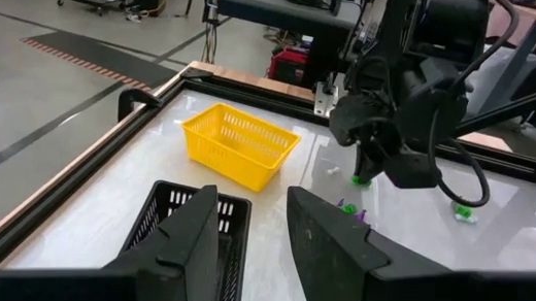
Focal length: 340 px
Identify whether the black basket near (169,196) is left or right of the gripper in the image.
=> left
Say the depth of the black basket. I need it in inches.
=> 15.1 in
